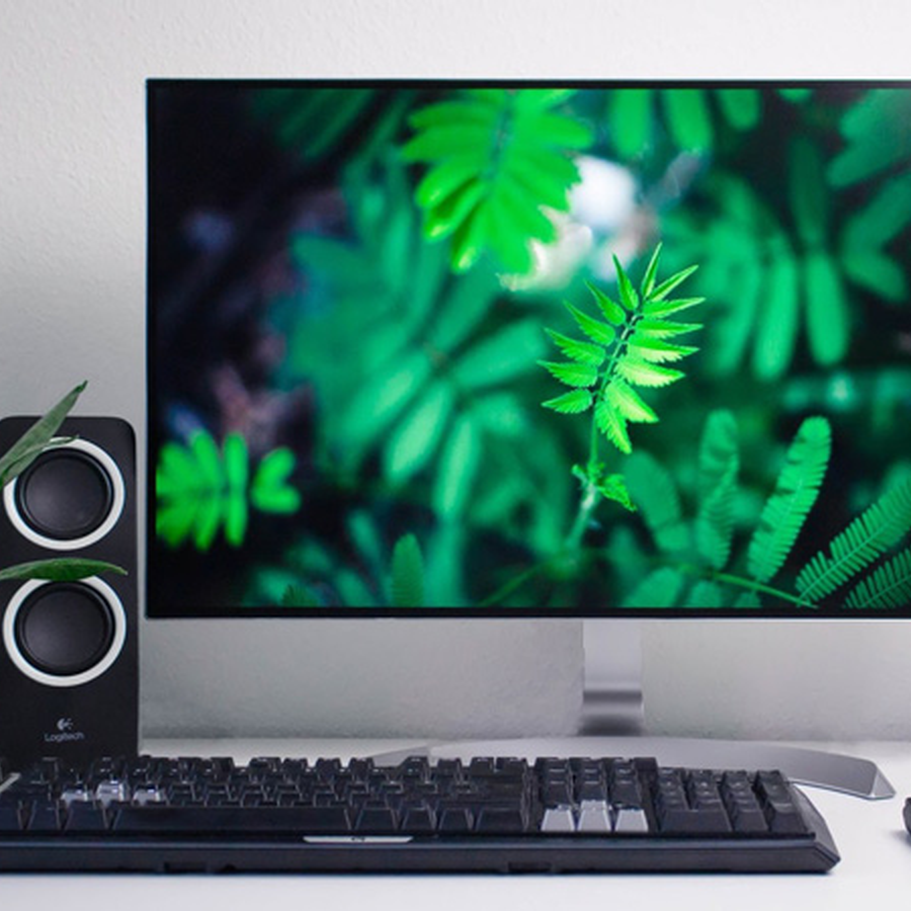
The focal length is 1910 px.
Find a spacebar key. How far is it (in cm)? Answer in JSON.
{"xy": [231, 820], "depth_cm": 94.6}
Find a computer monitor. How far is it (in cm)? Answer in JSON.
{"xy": [616, 355], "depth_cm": 118.0}
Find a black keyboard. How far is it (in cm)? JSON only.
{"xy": [361, 822], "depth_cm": 94.6}
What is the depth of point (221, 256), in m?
1.175
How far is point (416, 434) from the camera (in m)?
1.183
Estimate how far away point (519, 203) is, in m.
1.184
